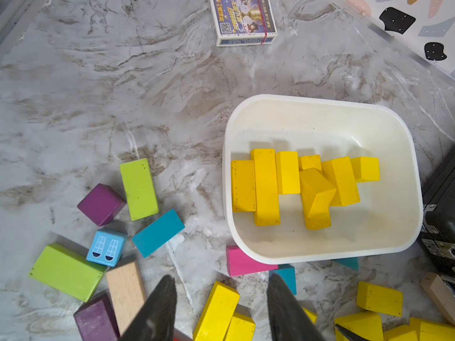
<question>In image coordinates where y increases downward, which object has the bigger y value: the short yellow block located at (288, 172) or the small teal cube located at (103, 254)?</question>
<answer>the small teal cube</answer>
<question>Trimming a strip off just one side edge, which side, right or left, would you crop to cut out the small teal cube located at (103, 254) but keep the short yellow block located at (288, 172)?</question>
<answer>left</answer>
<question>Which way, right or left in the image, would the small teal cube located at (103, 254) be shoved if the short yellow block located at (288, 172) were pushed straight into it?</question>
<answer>left</answer>
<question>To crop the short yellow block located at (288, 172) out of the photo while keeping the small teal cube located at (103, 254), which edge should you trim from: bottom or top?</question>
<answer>top</answer>
